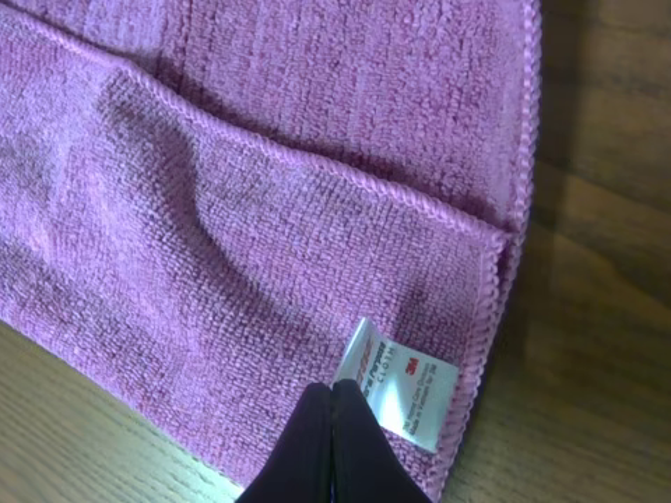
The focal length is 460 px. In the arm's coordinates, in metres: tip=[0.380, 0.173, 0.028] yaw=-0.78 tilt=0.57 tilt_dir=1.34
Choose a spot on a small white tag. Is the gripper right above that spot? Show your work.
Small white tag: at (406, 379)
Going straight down, the gripper lands at: (369, 376)
Error right in the image ≈ 0.013 m
Error up in the image ≈ 0.003 m
Image right, in the arm's axes = (cos(yaw), sin(yaw)) = (cos(-0.78), sin(-0.78)) = (0.711, -0.703)
Image up, in the arm's axes = (-sin(yaw), cos(yaw)) = (0.703, 0.711)
Move = error right × image right + error up × image up = 0.013 × (0.711, -0.703) + 0.003 × (0.703, 0.711) = (0.011, -0.007) m
New position = tip + move = (0.380, 0.173) + (0.011, -0.007) = (0.391, 0.166) m
Distance to move = √(0.011² + (-0.007)²) = 0.013 m
Lined up (within 0.02 m)? 0.013 < 0.02, so yes
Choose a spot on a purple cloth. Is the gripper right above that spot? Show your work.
Purple cloth: at (200, 179)
Going straight down, the gripper lands at: (369, 376)
Error right in the image ≈ -0.046 m
Error up in the image ≈ 0.057 m
Image right, in the arm's axes = (cos(yaw), sin(yaw)) = (cos(-0.78), sin(-0.78)) = (0.711, -0.703)
Image up, in the arm's axes = (-sin(yaw), cos(yaw)) = (0.703, 0.711)
Move = error right × image right + error up × image up = -0.046 × (0.711, -0.703) + 0.057 × (0.703, 0.711) = (0.007, 0.073) m
New position = tip + move = (0.380, 0.173) + (0.007, 0.073) = (0.387, 0.246) m
Distance to move = √(0.007² + 0.073²) = 0.073 m
Lined up (within 0.02 m)? 0.073 ≥ 0.02, so no
